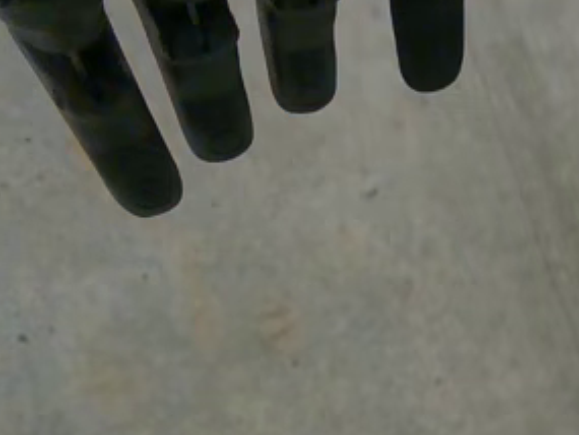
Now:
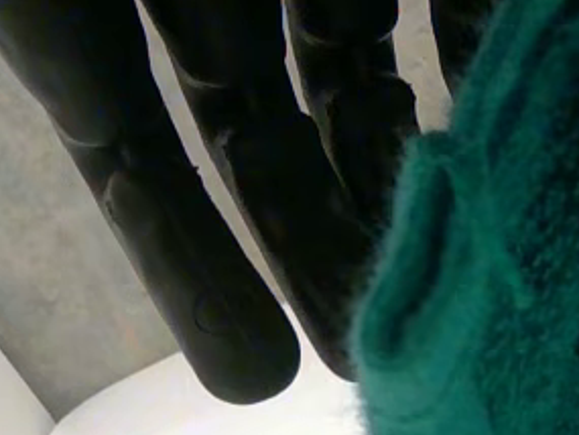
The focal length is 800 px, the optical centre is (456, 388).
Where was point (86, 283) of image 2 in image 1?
out of view
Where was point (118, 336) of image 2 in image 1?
out of view
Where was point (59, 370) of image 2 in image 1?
out of view
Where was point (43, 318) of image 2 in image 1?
out of view
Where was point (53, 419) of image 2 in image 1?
out of view
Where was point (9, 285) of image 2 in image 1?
out of view
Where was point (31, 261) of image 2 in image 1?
out of view
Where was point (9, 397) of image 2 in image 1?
out of view
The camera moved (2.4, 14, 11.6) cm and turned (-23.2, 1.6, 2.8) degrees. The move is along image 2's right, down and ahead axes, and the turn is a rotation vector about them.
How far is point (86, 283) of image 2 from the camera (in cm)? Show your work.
Match in image 1: out of view, so can't triangulate
Depth ≈ 61.4 cm
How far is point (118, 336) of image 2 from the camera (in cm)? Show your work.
Match in image 1: out of view, so can't triangulate
Depth ≈ 63.4 cm
